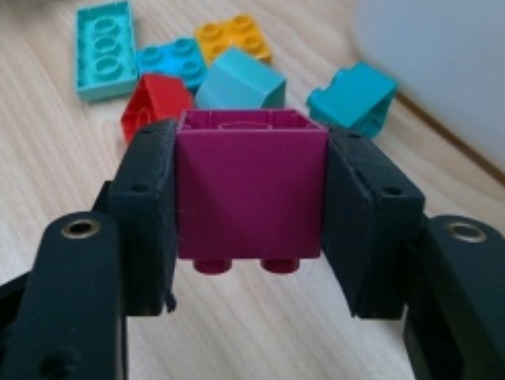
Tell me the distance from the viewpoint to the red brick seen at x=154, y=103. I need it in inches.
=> 7.1
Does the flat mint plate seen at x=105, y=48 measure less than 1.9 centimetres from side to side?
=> No
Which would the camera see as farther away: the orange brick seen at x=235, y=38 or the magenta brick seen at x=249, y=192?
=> orange brick
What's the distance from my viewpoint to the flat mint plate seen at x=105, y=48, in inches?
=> 9.6
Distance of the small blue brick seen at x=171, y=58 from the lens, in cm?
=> 21.7
